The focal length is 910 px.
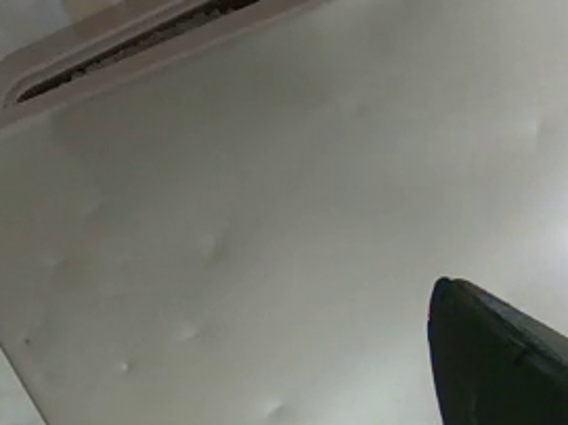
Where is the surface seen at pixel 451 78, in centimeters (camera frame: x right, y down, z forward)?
(3.1, -2.6, 18.0)

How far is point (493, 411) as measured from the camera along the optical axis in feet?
0.411

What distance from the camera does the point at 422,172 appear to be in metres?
0.188

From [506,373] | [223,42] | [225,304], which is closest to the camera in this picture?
[506,373]

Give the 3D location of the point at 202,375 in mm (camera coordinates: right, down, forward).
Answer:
(-19, 36, 202)

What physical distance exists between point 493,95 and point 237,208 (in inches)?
2.16

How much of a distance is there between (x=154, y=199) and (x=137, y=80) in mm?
25

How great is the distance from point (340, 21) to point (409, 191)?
0.038 m

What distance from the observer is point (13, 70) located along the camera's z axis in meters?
0.270

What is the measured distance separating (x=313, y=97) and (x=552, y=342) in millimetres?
78

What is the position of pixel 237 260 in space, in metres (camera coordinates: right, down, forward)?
(-0.010, 0.010, 0.192)

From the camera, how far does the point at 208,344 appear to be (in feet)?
0.654

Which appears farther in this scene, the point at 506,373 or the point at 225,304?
the point at 225,304

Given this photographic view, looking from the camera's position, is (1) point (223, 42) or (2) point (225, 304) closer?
(1) point (223, 42)

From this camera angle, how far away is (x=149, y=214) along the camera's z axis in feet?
0.614

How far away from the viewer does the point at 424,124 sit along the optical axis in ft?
0.601

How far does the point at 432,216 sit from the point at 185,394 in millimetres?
67

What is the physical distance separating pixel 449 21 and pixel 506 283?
0.058 meters

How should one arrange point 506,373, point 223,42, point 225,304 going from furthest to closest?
point 225,304
point 223,42
point 506,373

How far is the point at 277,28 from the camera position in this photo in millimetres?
175

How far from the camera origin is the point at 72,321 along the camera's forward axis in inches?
7.69

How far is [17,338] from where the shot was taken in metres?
0.196
